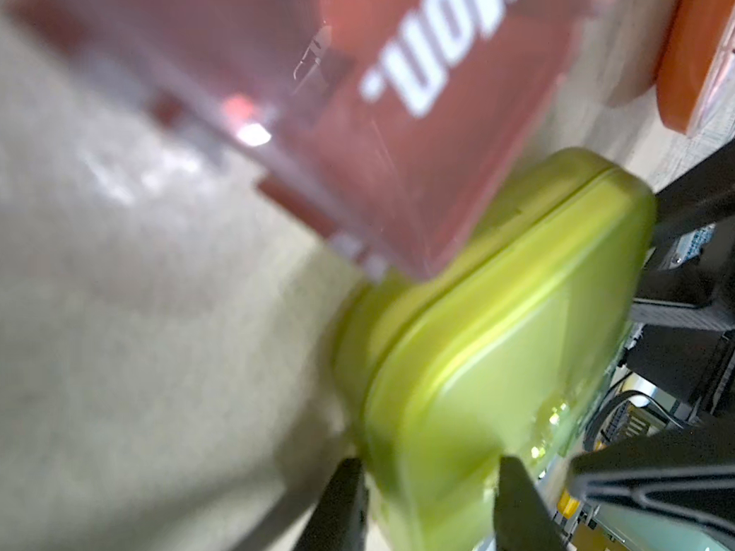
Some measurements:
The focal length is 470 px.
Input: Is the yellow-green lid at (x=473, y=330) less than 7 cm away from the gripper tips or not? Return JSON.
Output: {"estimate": true}
